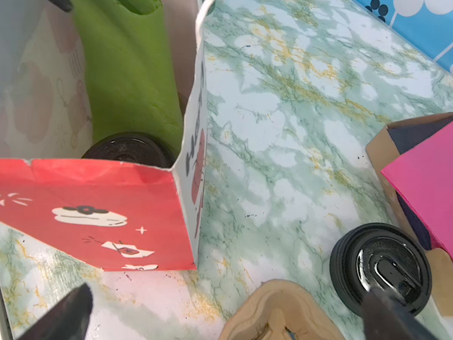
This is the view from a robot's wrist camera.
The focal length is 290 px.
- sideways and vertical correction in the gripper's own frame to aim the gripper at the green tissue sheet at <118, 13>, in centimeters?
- 7.5 cm to the left, 7.0 cm up.
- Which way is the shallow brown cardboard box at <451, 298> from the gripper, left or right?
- Right.
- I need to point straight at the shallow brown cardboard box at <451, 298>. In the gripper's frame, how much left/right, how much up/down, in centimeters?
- 24.0 cm to the right, 19.0 cm down.
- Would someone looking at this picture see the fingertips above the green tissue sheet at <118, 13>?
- No.
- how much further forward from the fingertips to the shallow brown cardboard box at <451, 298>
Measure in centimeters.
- 13.4 cm.
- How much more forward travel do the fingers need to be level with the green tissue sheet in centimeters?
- 16.3 cm.
